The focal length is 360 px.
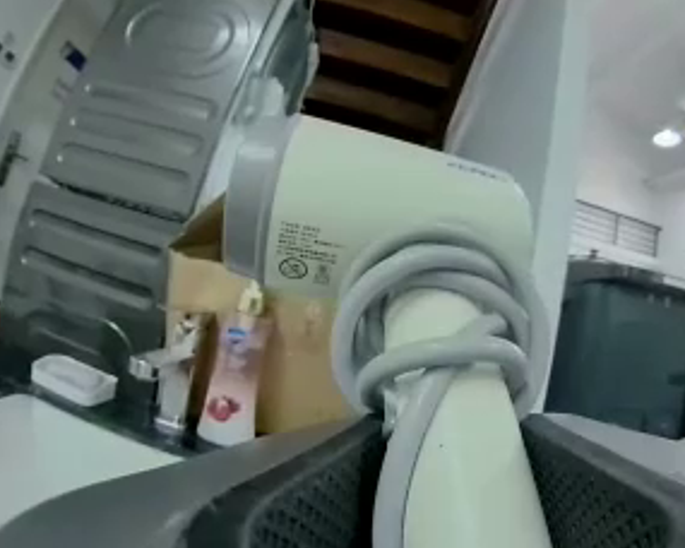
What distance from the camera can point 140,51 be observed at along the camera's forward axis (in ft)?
2.743

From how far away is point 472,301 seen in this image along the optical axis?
0.100 meters

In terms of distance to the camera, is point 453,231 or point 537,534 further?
point 453,231

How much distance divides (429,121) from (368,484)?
2.079 metres

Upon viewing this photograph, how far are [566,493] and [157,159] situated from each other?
0.959 metres

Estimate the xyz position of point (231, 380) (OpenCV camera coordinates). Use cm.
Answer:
(-15.1, 14.3, 50.0)

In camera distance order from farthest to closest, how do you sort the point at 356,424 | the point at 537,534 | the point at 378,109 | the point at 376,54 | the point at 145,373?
the point at 378,109 > the point at 376,54 > the point at 145,373 > the point at 356,424 > the point at 537,534

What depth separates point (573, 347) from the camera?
2.915ft

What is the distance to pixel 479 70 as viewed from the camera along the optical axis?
1.618 meters

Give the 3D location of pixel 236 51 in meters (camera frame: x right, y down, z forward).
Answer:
(-0.291, -0.543, 0.839)

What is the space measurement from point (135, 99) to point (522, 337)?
1033 millimetres

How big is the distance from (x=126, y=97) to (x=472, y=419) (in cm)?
105.7

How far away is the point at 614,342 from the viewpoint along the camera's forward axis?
0.824m

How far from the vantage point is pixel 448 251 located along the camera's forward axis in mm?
99

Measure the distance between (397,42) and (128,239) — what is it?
1.557m

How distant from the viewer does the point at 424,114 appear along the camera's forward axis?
6.232 feet

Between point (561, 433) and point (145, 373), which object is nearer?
point (561, 433)

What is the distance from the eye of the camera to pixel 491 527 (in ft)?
0.218

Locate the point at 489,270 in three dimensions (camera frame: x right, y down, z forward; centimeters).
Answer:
(4.2, -0.1, 9.9)

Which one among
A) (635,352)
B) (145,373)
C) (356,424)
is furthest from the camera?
(635,352)

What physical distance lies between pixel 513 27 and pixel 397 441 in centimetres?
178.9

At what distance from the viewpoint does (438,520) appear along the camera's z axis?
72 millimetres

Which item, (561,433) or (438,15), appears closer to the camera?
(561,433)
